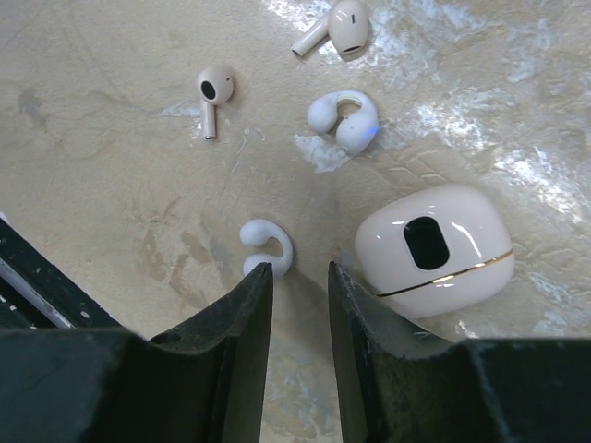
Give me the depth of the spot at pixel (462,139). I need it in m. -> 0.138 m.
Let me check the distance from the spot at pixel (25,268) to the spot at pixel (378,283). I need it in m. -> 0.234 m.
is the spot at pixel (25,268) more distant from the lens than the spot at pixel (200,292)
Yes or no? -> Yes.
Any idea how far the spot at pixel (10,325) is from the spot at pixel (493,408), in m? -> 0.274 m.
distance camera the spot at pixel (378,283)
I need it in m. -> 0.134 m.
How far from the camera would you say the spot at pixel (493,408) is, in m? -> 0.030 m.
